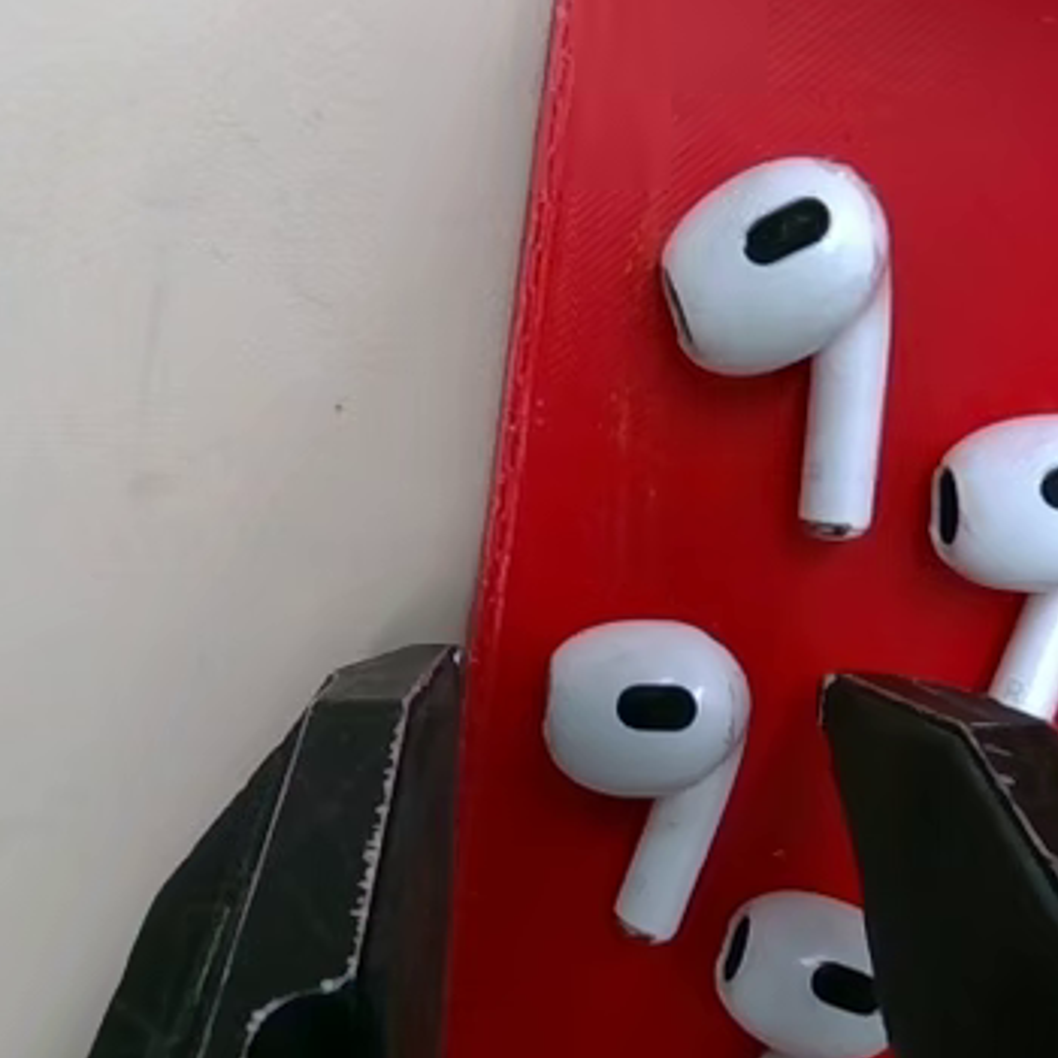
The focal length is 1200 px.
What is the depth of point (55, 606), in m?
0.10
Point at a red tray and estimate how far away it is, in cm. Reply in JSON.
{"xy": [1029, 170], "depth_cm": 10.2}
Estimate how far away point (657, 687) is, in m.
0.10
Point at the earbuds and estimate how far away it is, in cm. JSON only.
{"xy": [645, 717], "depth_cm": 9.8}
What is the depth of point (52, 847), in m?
0.11
